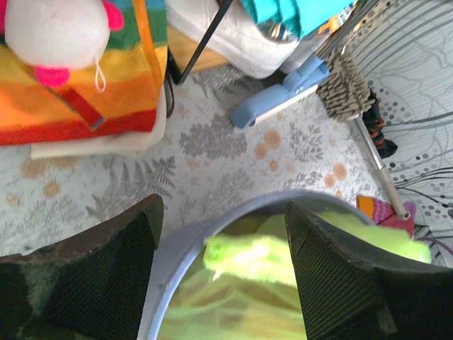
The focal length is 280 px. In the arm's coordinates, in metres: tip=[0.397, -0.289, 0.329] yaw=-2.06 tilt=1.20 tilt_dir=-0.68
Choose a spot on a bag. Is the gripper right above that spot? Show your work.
Bag: pixel (38, 113)
Going straight down, the gripper lands at: (136, 228)
Error right in the image ≈ -0.143 m
Error up in the image ≈ 0.133 m
Image right, in the arm's axes = (cos(yaw), sin(yaw)) = (cos(-2.06), sin(-2.06)) = (-0.470, -0.883)
Image up, in the arm's axes = (-sin(yaw), cos(yaw)) = (0.883, -0.470)
Move = error right × image right + error up × image up = -0.143 × (-0.470, -0.883) + 0.133 × (0.883, -0.470) = (0.185, 0.064) m
New position = tip + move = (0.397, -0.289) + (0.185, 0.064) = (0.582, -0.225) m
Length of the move = √(0.185² + 0.064²) = 0.196 m
Lined up (within 0.02 m)? 0.196 ≥ 0.02, so no
